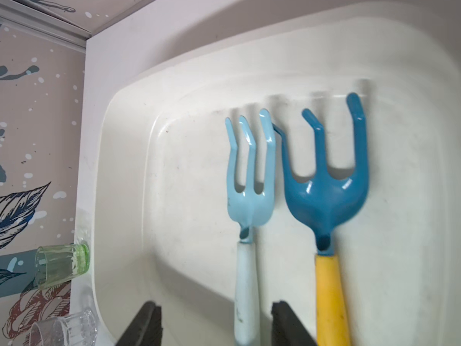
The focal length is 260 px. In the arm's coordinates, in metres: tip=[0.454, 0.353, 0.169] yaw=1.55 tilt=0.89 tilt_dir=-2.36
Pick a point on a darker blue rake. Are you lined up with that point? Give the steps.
Darker blue rake: at (327, 194)
Going straight down, the gripper lands at: (335, 253)
Error right in the image ≈ -0.005 m
Error up in the image ≈ 0.043 m
Image right, in the arm's axes = (cos(yaw), sin(yaw)) = (cos(1.55), sin(1.55)) = (0.021, 1.000)
Image up, in the arm's axes = (-sin(yaw), cos(yaw)) = (-1.000, 0.021)
Move = error right × image right + error up × image up = -0.005 × (0.021, 1.000) + 0.043 × (-1.000, 0.021) = (-0.043, -0.004) m
New position = tip + move = (0.454, 0.353) + (-0.043, -0.004) = (0.411, 0.349) m
Length of the move = √((-0.043)² + (-0.004)²) = 0.043 m
Lined up (within 0.02 m)? 0.043 ≥ 0.02, so no
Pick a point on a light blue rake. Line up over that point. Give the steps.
Light blue rake: at (250, 194)
Going straight down, the gripper lands at: (335, 253)
Error right in the image ≈ -0.079 m
Error up in the image ≈ 0.043 m
Image right, in the arm's axes = (cos(yaw), sin(yaw)) = (cos(1.55), sin(1.55)) = (0.021, 1.000)
Image up, in the arm's axes = (-sin(yaw), cos(yaw)) = (-1.000, 0.021)
Move = error right × image right + error up × image up = -0.079 × (0.021, 1.000) + 0.043 × (-1.000, 0.021) = (-0.045, -0.078) m
New position = tip + move = (0.454, 0.353) + (-0.045, -0.078) = (0.409, 0.275) m
Length of the move = √((-0.045)² + (-0.078)²) = 0.090 m
Lined up to begin with (within 0.02 m)? 0.090 ≥ 0.02, so no
